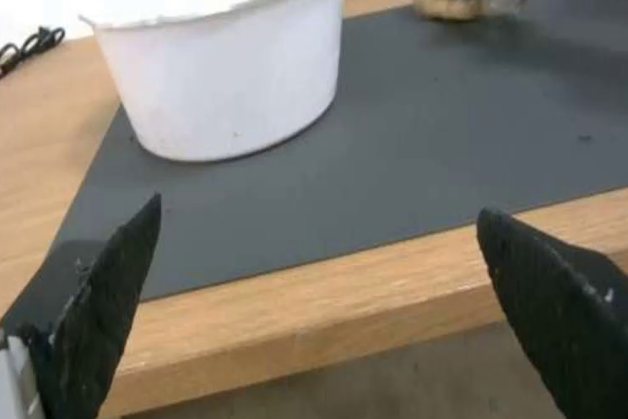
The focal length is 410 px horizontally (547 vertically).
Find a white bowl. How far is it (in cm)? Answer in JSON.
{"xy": [219, 43], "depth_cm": 26.3}
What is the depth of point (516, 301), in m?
0.10
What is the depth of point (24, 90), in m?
0.55
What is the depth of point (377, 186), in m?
0.27
